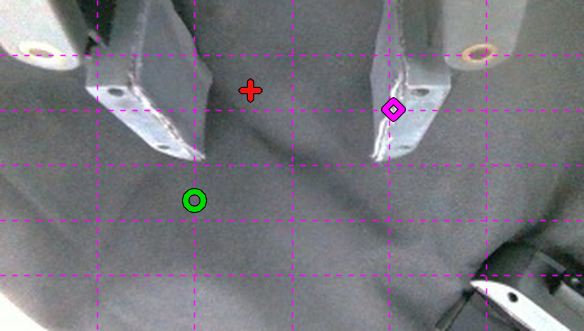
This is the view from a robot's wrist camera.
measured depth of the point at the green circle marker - 15cm
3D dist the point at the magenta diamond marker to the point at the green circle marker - 9cm
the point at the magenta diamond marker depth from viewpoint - 8cm
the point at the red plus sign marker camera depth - 13cm
